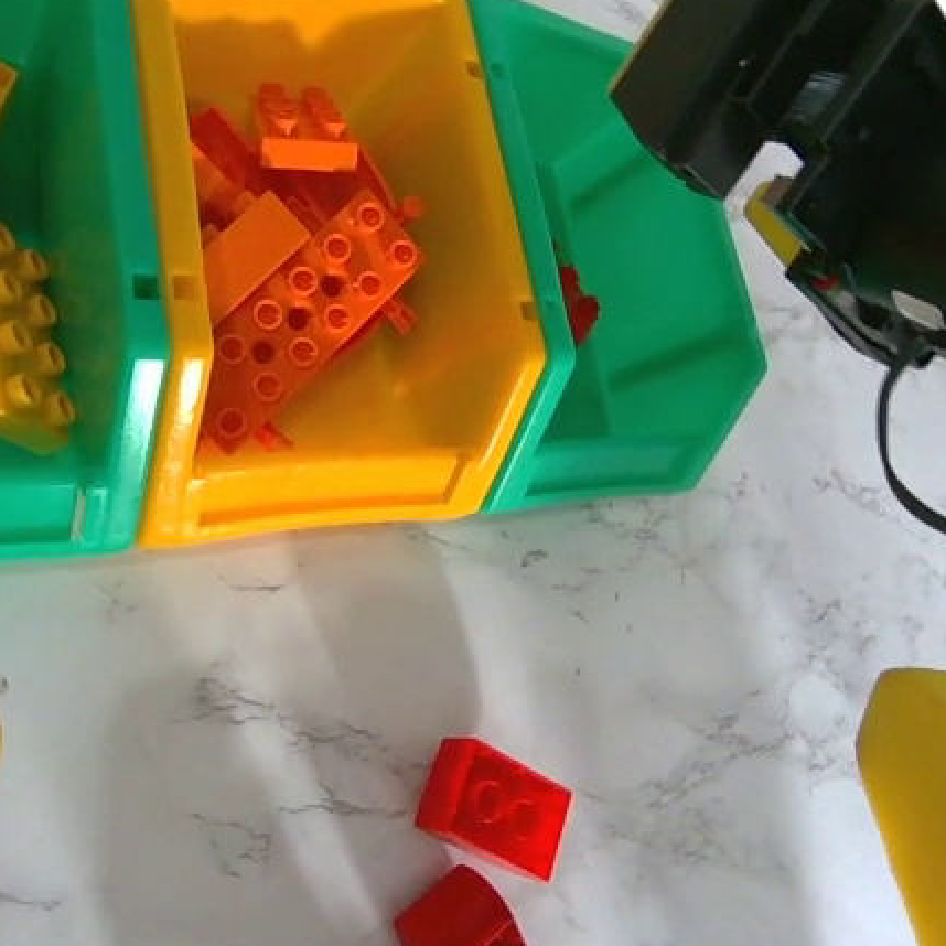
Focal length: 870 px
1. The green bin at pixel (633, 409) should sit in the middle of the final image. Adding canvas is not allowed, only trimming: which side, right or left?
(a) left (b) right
a
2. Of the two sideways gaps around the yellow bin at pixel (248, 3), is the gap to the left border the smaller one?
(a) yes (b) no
a
